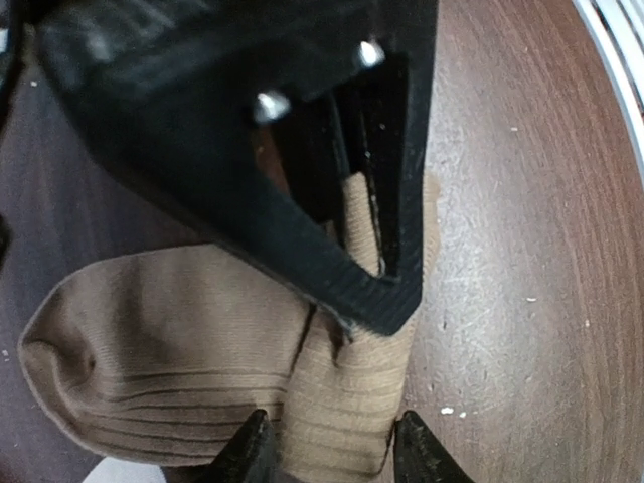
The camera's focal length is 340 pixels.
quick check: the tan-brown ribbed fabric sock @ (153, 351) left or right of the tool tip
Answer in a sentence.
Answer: The side of the gripper that the tan-brown ribbed fabric sock @ (153, 351) is on is the left.
